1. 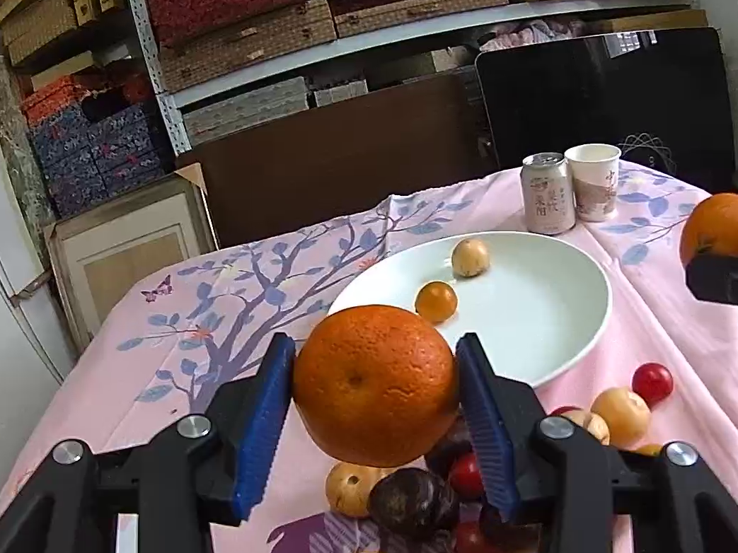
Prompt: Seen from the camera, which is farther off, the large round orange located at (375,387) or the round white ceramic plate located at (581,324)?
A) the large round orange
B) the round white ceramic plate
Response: B

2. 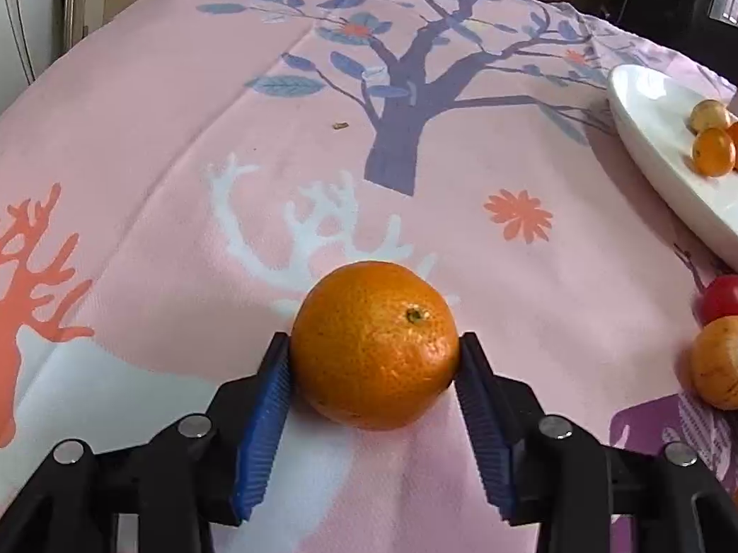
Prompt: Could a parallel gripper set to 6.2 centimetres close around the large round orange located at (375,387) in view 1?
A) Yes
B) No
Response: A

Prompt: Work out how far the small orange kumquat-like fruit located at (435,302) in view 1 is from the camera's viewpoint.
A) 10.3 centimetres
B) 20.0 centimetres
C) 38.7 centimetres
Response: C

